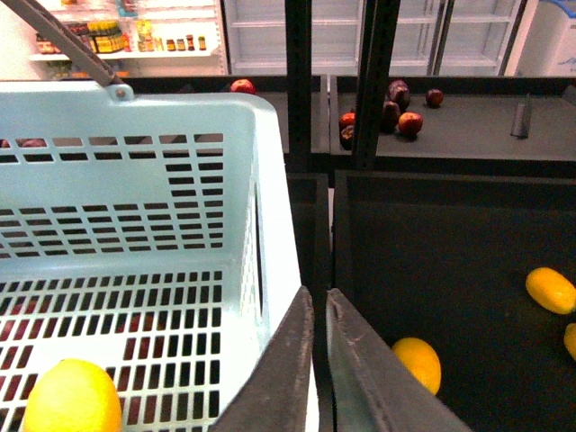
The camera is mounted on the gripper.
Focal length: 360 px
Which is the closer of the two, the point at (50, 221) or the basket at (269, 181)?
Answer:
The basket at (269, 181).
Which is the closer of the two, the point at (55, 201) or the point at (212, 262)?
Answer:
The point at (55, 201).
Which is the closer of the two, the point at (33, 264) or the point at (80, 171)?
Answer:
The point at (80, 171).
Depth of the point at (39, 216) from the viewer?
Answer:
Roughly 0.338 m.
Give the 3D distance separating the basket at (269, 181) and the point at (55, 201).
Answer:
Roughly 0.225 m.
